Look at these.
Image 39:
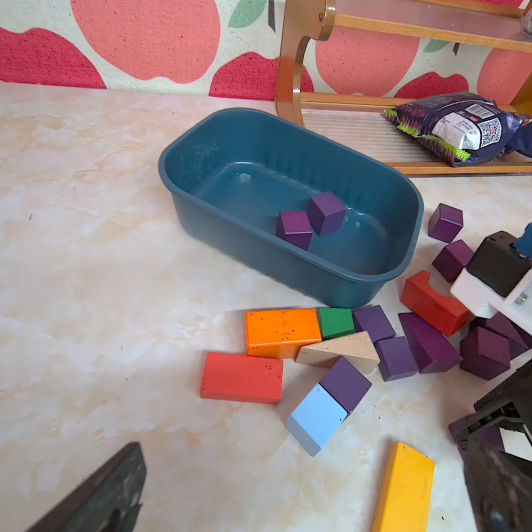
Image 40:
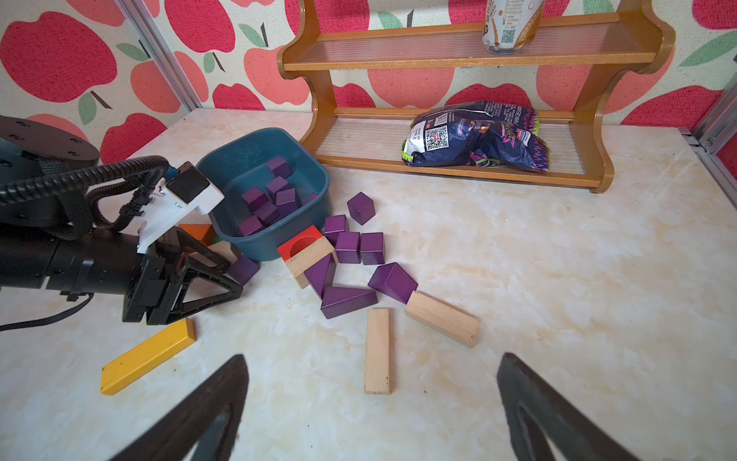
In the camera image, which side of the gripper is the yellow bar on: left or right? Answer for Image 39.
right

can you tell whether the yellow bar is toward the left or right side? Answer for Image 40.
left

